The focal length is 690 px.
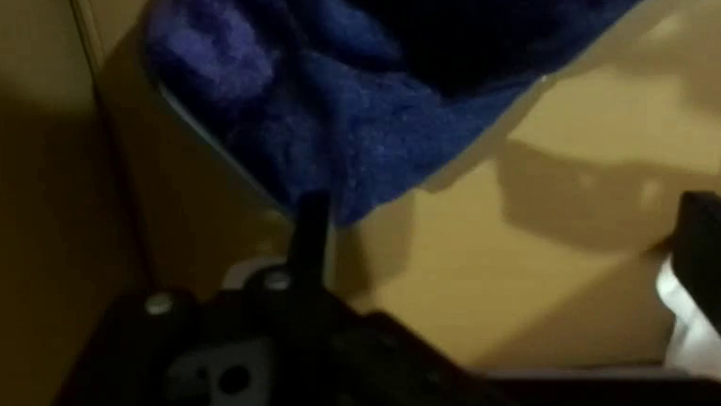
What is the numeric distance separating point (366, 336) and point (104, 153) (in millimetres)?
201

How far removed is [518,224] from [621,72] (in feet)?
0.232

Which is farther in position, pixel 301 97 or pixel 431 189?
pixel 431 189

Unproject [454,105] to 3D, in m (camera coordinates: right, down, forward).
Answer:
(0.030, -0.031, 0.215)

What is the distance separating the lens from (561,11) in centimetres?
19.4

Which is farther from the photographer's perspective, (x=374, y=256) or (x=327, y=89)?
(x=374, y=256)

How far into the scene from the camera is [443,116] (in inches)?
8.49

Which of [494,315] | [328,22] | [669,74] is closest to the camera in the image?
[328,22]

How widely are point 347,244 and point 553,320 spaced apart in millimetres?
95

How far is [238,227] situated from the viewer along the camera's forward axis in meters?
0.281

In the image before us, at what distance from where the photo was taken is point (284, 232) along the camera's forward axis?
0.915 ft

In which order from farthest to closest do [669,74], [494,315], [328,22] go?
[494,315], [669,74], [328,22]

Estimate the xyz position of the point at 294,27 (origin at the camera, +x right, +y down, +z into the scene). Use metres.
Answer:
(-0.020, -0.054, 0.210)

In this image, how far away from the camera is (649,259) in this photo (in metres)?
0.280

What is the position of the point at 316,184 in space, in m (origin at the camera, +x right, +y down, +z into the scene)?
(-0.014, -0.006, 0.218)

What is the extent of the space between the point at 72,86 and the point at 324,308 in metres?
0.177

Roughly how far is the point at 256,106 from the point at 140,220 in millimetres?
93

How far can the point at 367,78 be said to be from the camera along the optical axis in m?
0.212

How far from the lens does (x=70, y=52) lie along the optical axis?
9.68 inches

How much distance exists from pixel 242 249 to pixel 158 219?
3.6cm

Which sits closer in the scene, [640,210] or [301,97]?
[301,97]

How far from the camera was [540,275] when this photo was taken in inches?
11.27

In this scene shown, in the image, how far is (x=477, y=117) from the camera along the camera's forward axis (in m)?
0.218
